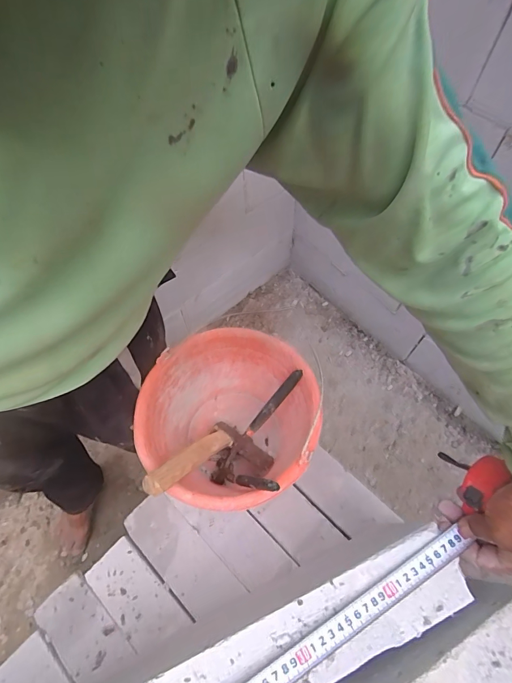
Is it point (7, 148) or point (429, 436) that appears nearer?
point (7, 148)

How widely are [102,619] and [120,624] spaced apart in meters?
0.027

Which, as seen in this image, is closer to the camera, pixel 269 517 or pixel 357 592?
pixel 357 592

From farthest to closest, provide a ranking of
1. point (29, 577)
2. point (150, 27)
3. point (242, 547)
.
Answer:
point (29, 577)
point (242, 547)
point (150, 27)

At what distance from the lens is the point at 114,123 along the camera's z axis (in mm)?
195

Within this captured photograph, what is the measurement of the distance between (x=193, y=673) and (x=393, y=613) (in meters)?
0.191

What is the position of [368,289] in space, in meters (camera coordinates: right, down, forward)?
(0.362, -0.166, 1.188)

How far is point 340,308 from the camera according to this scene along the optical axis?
1363mm

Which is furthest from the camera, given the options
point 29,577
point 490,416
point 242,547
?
point 29,577

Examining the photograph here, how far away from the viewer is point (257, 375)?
0.610m

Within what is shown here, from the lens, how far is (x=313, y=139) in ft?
0.820

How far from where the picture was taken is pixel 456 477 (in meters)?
1.118

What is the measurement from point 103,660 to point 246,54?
66.7 cm

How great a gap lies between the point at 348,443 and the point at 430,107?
106.8 centimetres

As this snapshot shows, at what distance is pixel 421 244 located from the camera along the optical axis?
0.932ft

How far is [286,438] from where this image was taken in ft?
1.905

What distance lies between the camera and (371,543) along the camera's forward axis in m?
0.546

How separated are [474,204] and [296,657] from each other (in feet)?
1.336

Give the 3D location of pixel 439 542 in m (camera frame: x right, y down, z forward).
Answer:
(0.187, 0.205, 0.377)

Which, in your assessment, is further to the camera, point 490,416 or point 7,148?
point 490,416

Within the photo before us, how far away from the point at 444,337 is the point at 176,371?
0.360m

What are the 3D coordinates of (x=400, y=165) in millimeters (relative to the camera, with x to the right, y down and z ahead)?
(98, -119, 251)

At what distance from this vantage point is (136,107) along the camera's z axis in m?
0.195
